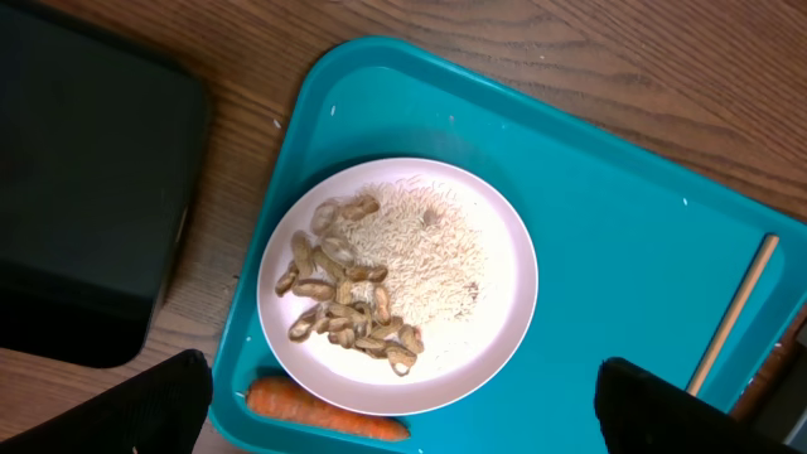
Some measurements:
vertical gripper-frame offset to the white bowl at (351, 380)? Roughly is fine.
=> down: 16 centimeters
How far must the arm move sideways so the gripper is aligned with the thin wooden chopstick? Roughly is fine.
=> right: 28 centimeters
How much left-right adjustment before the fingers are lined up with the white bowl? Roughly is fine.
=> left: 4 centimeters
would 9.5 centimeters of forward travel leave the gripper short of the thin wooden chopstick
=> yes
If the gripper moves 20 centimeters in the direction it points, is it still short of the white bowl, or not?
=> no
